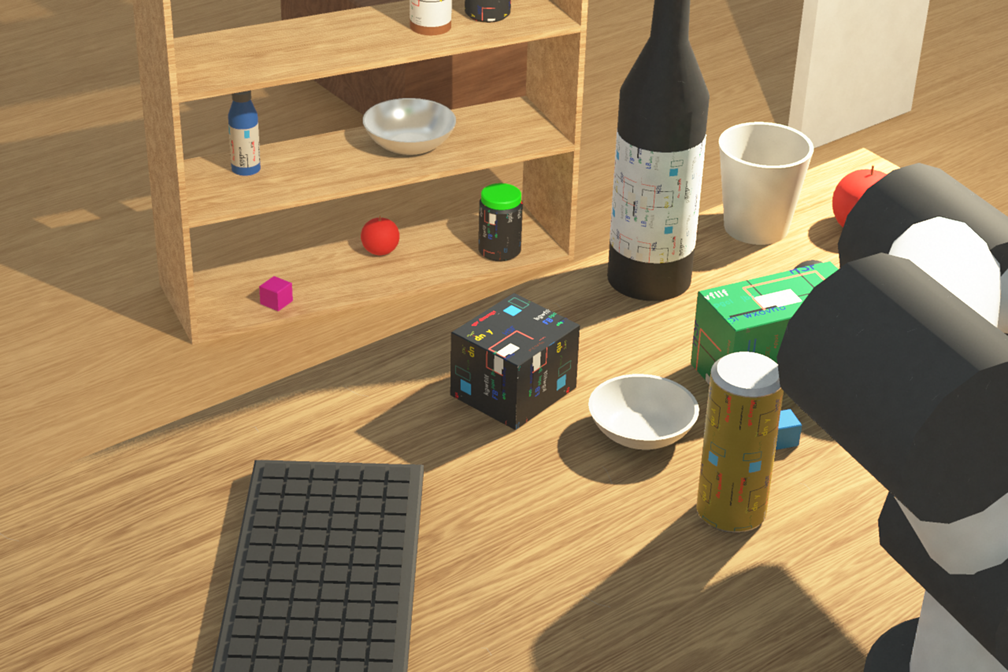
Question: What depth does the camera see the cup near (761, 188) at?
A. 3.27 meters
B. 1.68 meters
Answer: B

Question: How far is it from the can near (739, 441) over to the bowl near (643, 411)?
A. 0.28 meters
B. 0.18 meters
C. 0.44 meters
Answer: B

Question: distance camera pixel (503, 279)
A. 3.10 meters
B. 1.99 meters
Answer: A

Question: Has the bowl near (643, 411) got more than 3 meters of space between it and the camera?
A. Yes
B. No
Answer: B

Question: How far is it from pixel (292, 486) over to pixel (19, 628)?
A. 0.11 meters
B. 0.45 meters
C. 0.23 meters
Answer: C

